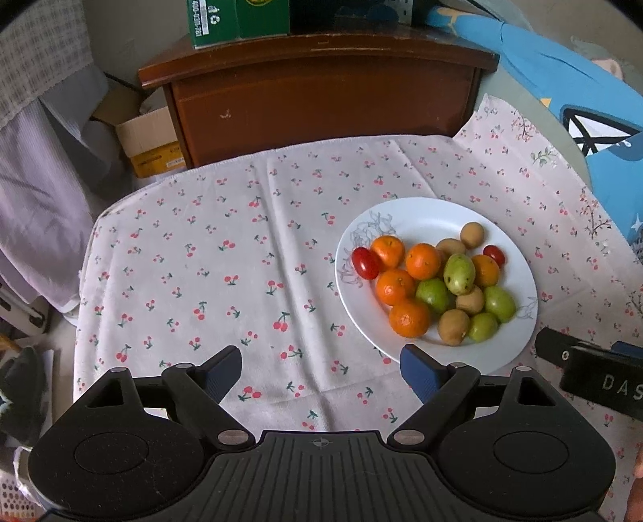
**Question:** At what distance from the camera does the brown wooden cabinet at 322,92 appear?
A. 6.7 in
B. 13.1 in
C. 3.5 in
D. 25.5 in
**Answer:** B

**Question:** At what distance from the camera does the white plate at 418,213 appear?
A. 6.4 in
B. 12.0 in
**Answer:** B

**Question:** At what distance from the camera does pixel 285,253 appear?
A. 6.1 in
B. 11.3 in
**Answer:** B

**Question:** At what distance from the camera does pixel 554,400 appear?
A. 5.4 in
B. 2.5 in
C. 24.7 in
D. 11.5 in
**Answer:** B

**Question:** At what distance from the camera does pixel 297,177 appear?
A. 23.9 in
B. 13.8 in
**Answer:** B

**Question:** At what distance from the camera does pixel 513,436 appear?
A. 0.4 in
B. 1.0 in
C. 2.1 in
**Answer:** C

